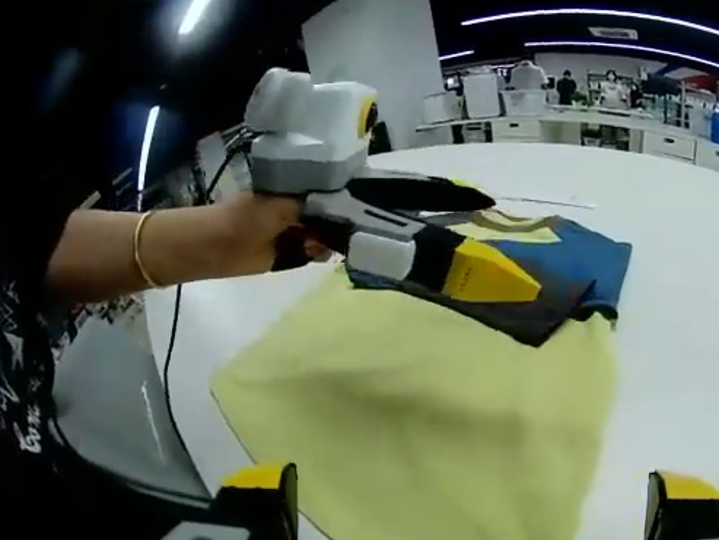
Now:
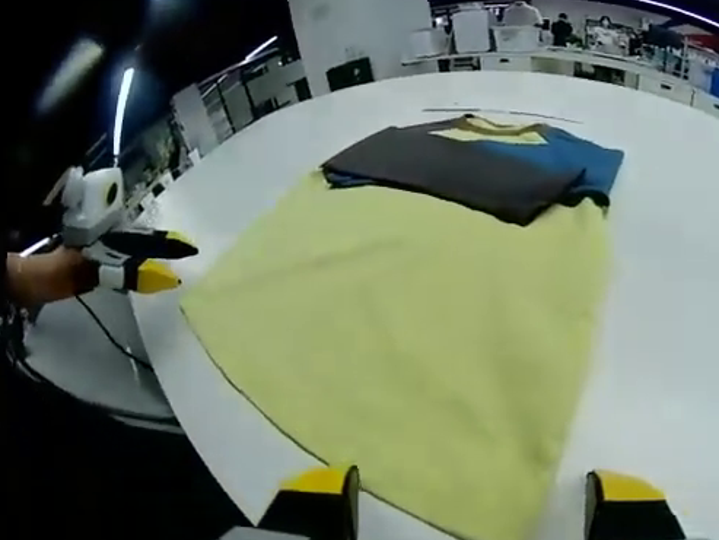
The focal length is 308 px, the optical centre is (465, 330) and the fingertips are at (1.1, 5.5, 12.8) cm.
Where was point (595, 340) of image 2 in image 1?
[599, 465]
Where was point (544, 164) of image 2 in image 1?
[557, 270]
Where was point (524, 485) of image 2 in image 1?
out of view
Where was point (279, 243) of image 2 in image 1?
[306, 345]
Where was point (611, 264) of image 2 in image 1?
[617, 383]
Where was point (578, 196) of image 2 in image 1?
[588, 310]
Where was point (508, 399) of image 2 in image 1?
[520, 522]
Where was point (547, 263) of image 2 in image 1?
[558, 389]
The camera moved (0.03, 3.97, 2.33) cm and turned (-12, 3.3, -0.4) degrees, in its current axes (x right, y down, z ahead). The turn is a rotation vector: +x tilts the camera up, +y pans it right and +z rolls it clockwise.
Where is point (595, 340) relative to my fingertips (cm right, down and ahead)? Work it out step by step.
Same point in image 1: (599, 465)
Lens distortion: too large to triangulate
Estimated depth ≈ 15.2 cm
Right of the camera ≈ 6.8 cm
Down from the camera ≈ 0.6 cm
Offset = (right, down, depth) - fingertips = (6.8, 0.6, 15.2) - (1.1, 5.5, 12.8) = (5.7, -4.9, 2.4) cm
Is that point where the fingertips would close? no
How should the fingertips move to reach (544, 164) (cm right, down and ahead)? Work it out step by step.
Same point in image 1: (557, 270)
Lens distortion: too large to triangulate
Estimated depth ≈ 26.3 cm
Right of the camera ≈ 7.7 cm
Down from the camera ≈ -16.2 cm
Offset = (right, down, depth) - fingertips = (7.7, -16.2, 26.3) - (1.1, 5.5, 12.8) = (6.6, -21.7, 13.5) cm
Is that point where the fingertips would close? no
